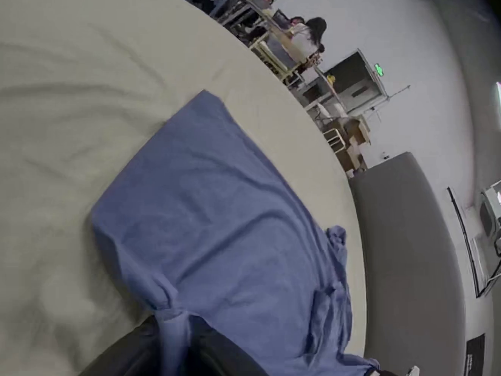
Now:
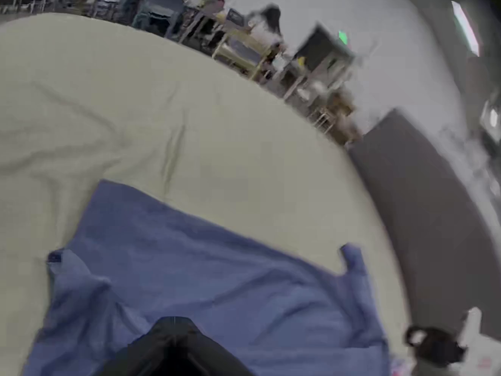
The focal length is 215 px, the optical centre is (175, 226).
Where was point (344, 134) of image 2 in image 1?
[351, 161]
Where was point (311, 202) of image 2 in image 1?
[314, 208]
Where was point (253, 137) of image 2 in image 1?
[278, 134]
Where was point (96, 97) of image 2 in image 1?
[150, 51]
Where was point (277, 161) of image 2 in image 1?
[293, 162]
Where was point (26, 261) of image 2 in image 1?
[60, 181]
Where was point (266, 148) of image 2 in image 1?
[287, 148]
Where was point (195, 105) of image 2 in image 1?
[235, 89]
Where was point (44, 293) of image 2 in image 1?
[73, 217]
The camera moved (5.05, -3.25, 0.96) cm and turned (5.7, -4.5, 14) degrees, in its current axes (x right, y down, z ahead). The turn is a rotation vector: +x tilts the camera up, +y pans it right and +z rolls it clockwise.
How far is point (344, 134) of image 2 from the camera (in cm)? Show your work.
Same point in image 1: (351, 161)
Lens distortion: too large to triangulate
Depth by eye ≈ 373.0 cm
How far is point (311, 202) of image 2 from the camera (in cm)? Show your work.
Same point in image 1: (314, 208)
Lens distortion: too large to triangulate
Depth by eye ≈ 45.8 cm
